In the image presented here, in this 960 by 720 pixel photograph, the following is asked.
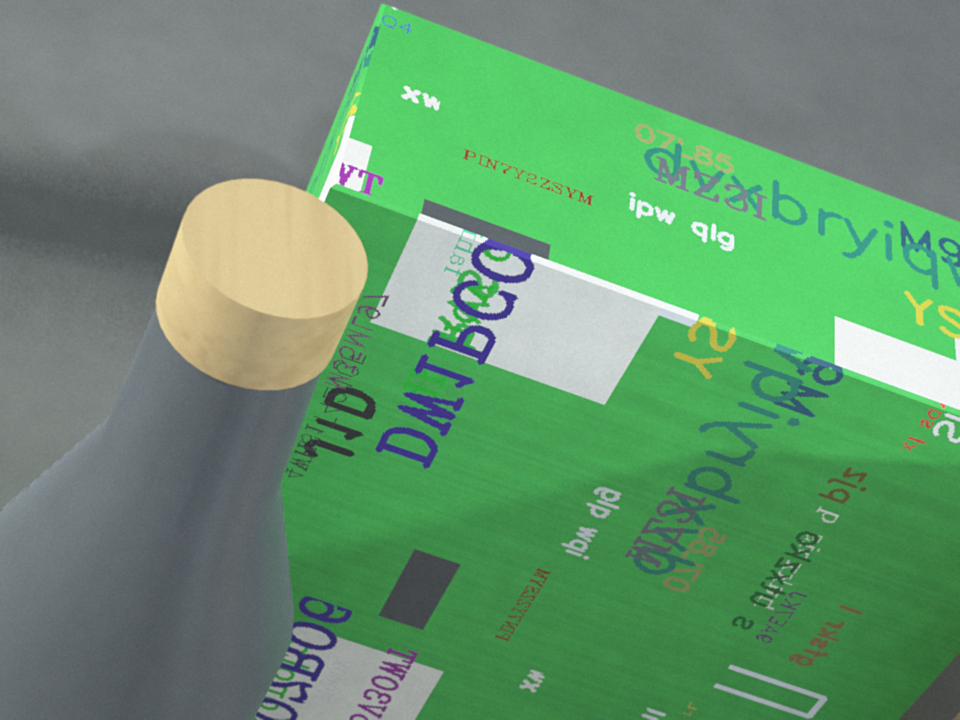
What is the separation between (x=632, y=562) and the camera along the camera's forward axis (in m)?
0.434

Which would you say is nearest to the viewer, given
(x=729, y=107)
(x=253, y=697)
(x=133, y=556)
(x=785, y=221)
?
(x=133, y=556)

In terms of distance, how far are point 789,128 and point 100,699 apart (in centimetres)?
51.2

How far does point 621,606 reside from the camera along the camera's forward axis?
0.444m

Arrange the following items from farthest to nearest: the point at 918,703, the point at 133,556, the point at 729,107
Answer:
1. the point at 729,107
2. the point at 918,703
3. the point at 133,556

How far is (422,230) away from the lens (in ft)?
1.238

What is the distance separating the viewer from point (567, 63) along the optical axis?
785 mm

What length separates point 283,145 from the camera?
2.280ft

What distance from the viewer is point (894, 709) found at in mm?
457

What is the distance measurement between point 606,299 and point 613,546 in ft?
0.229

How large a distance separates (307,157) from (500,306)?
31.9 cm

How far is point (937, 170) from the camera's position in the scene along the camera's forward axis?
0.826m

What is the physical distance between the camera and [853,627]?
43.9 cm

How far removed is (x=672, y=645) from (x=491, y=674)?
0.044m

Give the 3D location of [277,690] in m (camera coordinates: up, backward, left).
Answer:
(-0.078, -0.480, 0.048)

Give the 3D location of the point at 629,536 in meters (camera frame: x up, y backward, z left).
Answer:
(-0.037, -0.428, -0.031)

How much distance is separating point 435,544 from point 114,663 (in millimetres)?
99

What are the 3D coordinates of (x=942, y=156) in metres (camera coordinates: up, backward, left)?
(0.083, -0.834, -0.189)

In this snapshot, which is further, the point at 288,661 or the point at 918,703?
the point at 918,703

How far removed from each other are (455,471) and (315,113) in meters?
0.316

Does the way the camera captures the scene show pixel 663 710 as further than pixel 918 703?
No

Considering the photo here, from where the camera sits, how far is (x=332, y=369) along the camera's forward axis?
1.329ft

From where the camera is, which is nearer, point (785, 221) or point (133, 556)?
point (133, 556)
